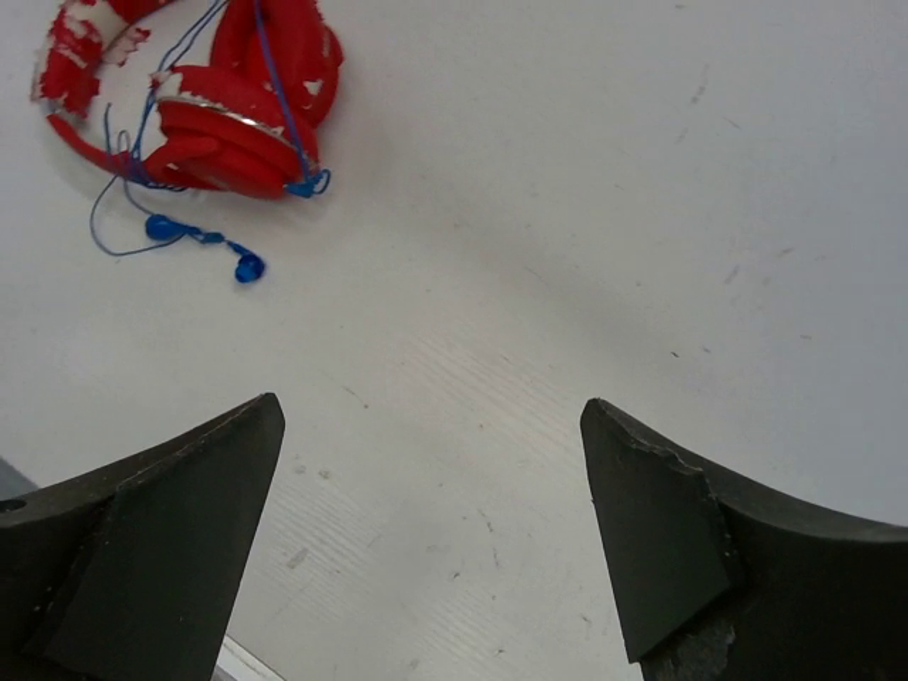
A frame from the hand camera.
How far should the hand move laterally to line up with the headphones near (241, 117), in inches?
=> Left: 4.2 in.
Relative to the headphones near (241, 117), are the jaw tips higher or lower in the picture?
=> Lower.
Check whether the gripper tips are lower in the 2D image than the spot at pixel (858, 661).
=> No.
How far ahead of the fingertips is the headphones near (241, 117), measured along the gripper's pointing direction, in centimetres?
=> 19.8 cm.
